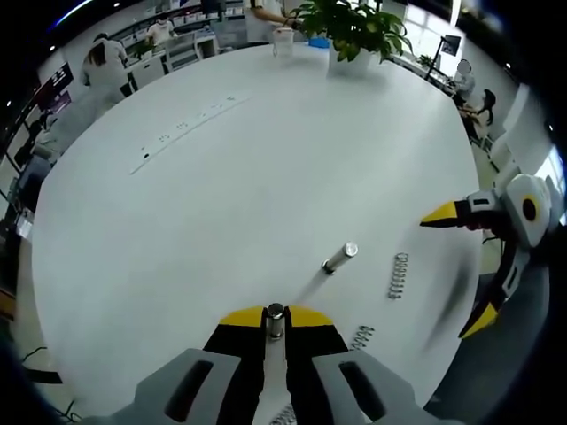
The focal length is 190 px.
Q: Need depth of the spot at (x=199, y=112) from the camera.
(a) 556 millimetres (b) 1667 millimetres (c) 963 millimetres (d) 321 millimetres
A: (d) 321 millimetres
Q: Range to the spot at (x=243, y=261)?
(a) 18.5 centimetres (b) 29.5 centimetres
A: (a) 18.5 centimetres
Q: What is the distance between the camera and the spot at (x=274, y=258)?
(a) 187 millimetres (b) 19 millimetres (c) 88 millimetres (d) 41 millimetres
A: (a) 187 millimetres
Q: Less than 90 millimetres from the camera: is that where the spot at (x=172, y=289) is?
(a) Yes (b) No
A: (b) No
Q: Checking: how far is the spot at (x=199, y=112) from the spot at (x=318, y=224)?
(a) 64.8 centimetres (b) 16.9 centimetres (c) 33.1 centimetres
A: (c) 33.1 centimetres
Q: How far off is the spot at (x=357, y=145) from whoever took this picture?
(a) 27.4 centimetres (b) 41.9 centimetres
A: (a) 27.4 centimetres
